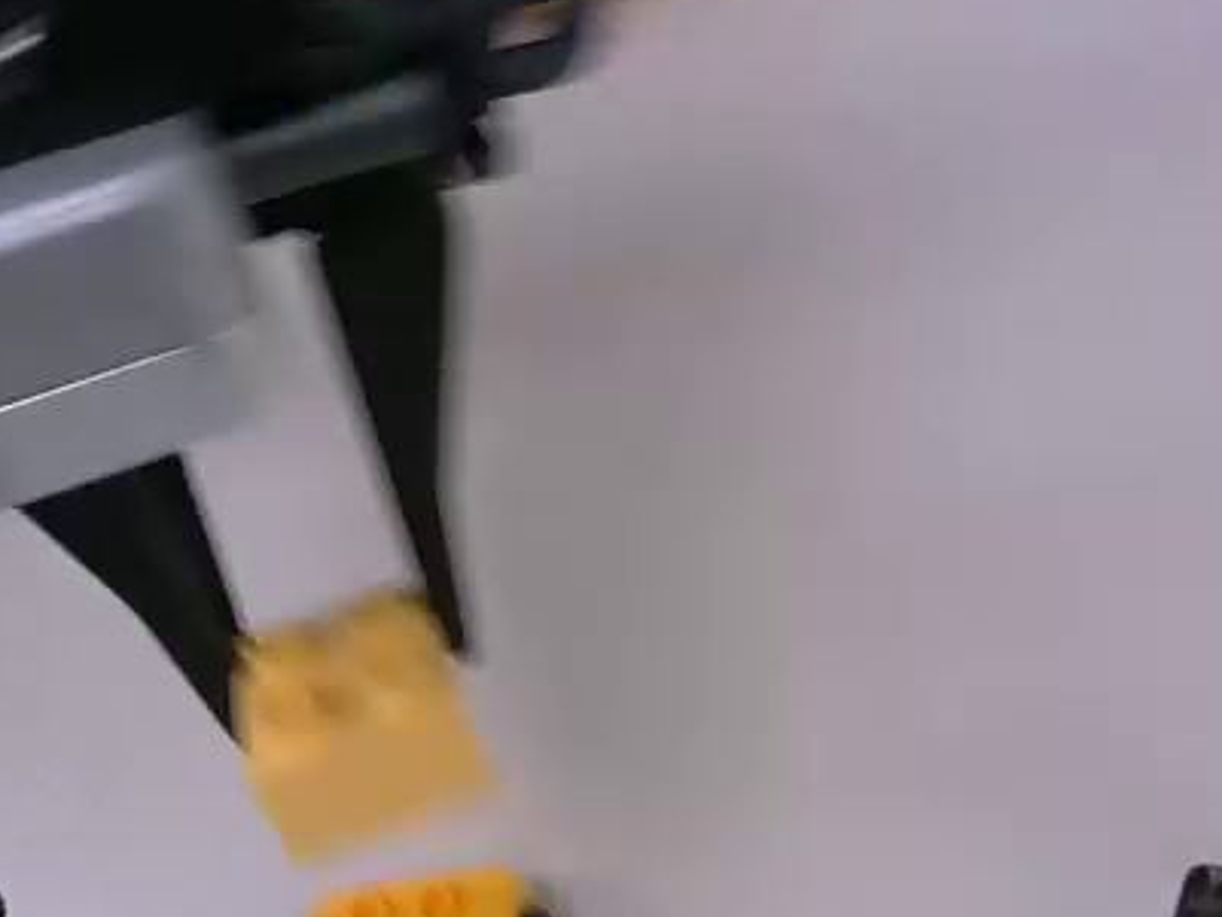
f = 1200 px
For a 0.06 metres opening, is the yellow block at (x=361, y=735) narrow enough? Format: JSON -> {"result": true}
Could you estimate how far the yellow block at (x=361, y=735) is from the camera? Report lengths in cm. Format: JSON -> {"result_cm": 17.3}
